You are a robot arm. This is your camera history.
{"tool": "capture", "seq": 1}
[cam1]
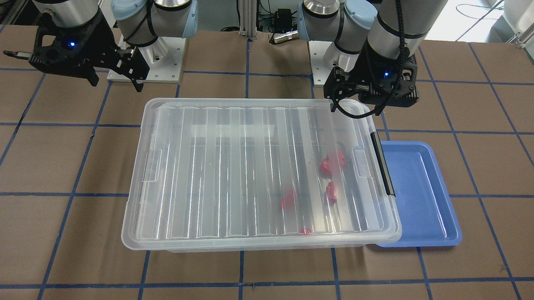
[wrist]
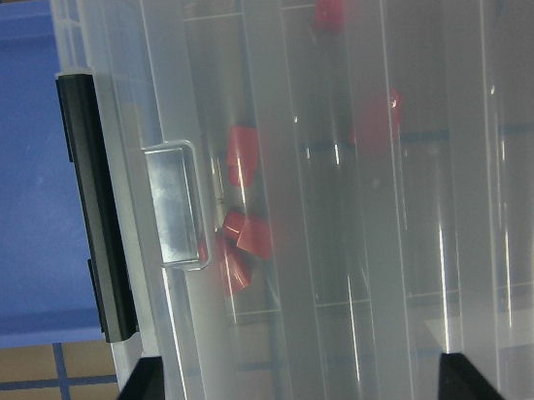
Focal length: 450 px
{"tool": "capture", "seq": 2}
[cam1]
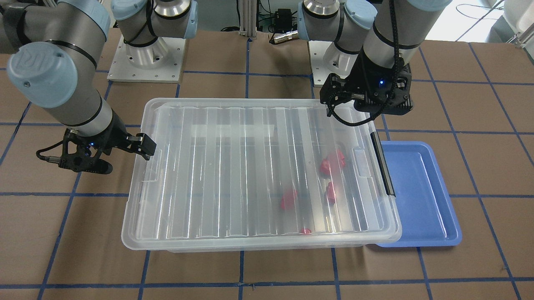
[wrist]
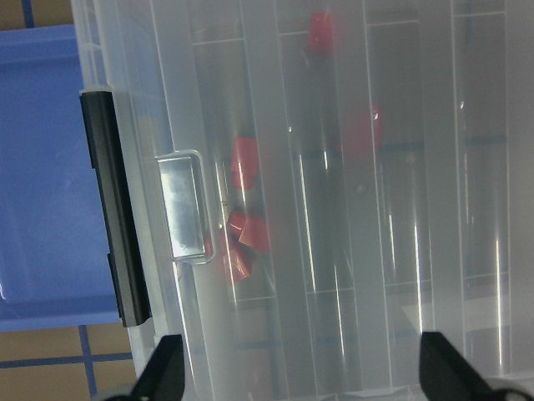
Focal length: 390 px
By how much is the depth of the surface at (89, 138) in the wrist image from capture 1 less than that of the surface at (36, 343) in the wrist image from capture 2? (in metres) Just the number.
0.204
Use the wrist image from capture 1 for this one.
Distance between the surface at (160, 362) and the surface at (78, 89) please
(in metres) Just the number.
0.191
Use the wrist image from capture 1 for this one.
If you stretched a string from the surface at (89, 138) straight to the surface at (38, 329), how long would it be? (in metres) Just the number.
0.280
